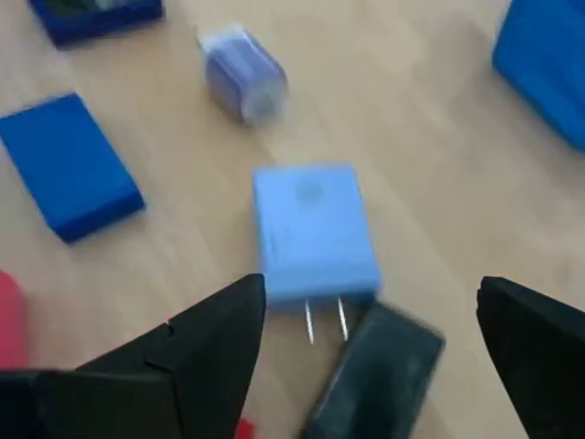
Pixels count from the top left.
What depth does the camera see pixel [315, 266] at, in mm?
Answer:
About 143 millimetres
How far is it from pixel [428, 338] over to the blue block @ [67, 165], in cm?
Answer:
About 15.6 centimetres
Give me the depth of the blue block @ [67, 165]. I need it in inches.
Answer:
About 6.5 inches
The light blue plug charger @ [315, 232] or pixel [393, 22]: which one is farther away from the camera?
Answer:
Pixel [393, 22]
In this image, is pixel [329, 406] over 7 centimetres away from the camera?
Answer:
Yes
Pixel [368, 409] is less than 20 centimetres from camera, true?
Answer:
Yes
